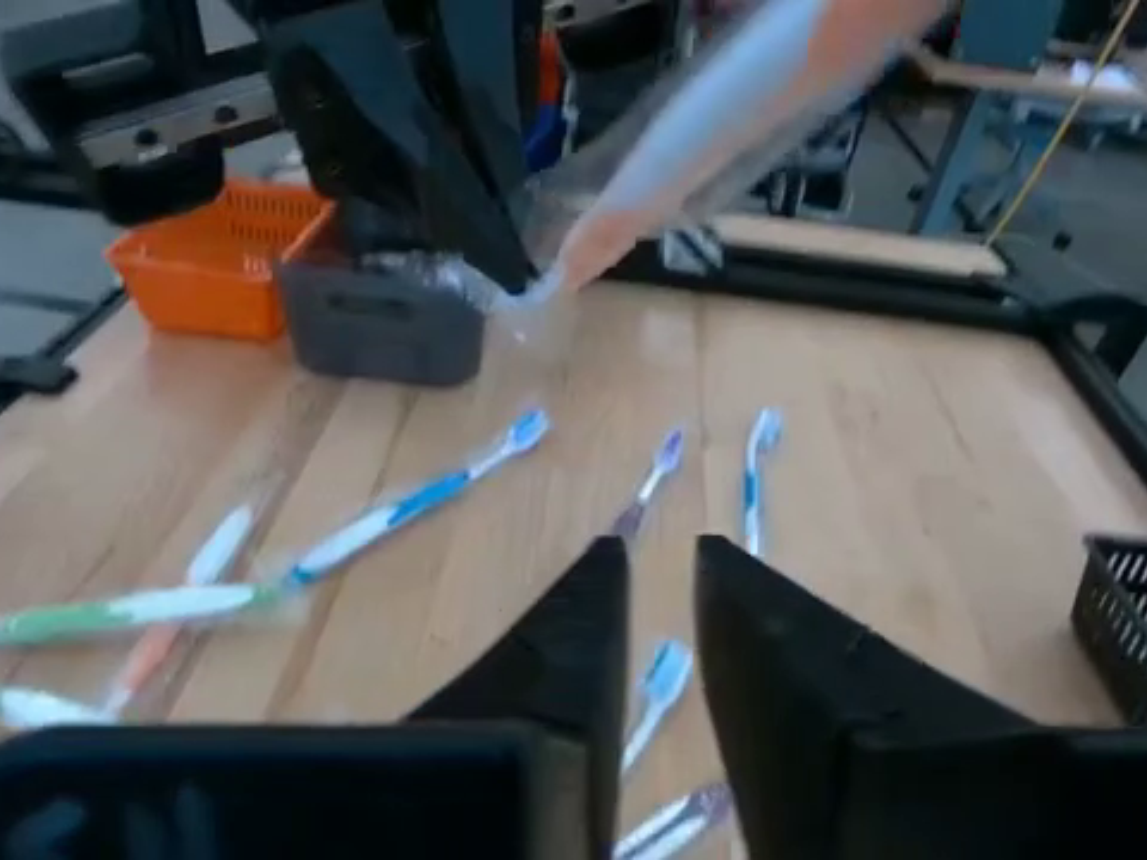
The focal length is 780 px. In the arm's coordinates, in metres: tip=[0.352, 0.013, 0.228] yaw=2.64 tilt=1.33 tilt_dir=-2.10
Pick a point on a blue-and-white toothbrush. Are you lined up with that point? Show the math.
Blue-and-white toothbrush: at (400, 512)
Spot straight below the gripper: below the picture
Gap right in the picture ~ -0.091 m
Gap up in the picture ~ 0.239 m
Picture right, in the arm's axes = (cos(yaw), sin(yaw)) = (cos(2.64), sin(2.64)) = (-0.877, 0.481)
Picture up, in the arm's axes = (-sin(yaw), cos(yaw)) = (-0.481, -0.877)
Move = gap right * picture right + gap up * picture up = -0.091 * (-0.877, 0.481) + 0.239 * (-0.481, -0.877) = (-0.035, -0.253) m
New position = tip + move = (0.352, 0.013) + (-0.035, -0.253) = (0.317, -0.240) m
Distance to move = sqrt((-0.035)**2 + (-0.253)**2) = 0.255 m
Lined up (within 0.02 m)? 0.255 >= 0.02, so no
